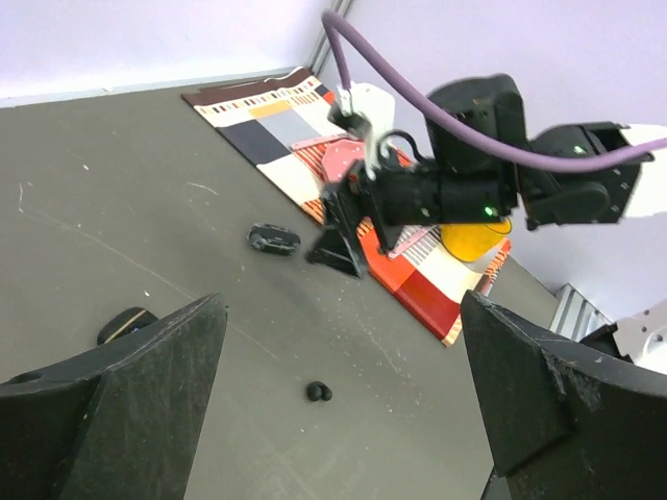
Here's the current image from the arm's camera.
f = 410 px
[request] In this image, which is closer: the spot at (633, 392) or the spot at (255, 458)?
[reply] The spot at (633, 392)
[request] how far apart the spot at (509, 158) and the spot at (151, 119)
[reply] 50.7cm
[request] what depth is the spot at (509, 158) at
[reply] 28.2cm
